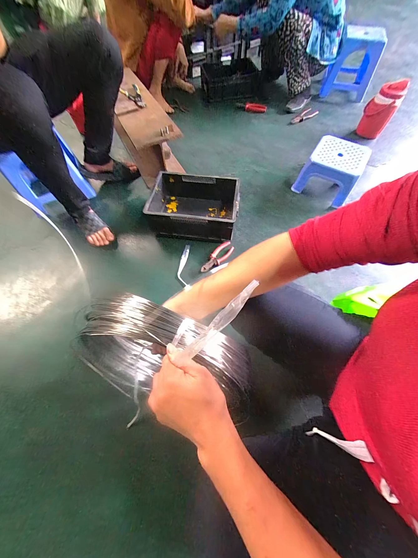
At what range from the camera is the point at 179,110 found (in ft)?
4.837

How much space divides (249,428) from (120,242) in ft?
2.551

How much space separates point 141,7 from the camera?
113.8 cm

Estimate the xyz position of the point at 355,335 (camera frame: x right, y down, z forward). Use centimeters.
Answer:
(27.8, 10.7, 38.9)

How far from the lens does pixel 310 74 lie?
46.74 inches

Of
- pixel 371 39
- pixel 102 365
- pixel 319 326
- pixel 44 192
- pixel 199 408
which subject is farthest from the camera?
pixel 371 39

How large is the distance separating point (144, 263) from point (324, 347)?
2.239 feet

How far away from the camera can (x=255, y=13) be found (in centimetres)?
94.9

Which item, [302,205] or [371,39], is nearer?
[302,205]

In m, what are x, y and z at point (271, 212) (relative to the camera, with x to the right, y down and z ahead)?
(0.277, -0.297, 0.913)

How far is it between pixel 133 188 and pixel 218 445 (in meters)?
1.027

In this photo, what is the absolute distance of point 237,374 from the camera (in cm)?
42.5

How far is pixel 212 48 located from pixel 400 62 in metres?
1.480

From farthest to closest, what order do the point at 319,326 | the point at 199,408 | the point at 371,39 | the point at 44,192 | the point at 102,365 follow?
the point at 371,39, the point at 44,192, the point at 102,365, the point at 319,326, the point at 199,408

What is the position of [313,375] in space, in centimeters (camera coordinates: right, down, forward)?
(20.8, 19.1, 40.5)

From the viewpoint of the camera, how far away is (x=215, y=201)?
90.3 centimetres

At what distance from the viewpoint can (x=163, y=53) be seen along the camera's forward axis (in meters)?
1.337

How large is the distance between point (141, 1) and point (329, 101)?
120.4 cm

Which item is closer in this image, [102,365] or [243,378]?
[243,378]

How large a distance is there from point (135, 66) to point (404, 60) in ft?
6.620

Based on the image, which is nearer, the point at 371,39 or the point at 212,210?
the point at 212,210

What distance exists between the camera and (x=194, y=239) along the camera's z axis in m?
0.819

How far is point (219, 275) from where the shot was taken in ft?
1.086
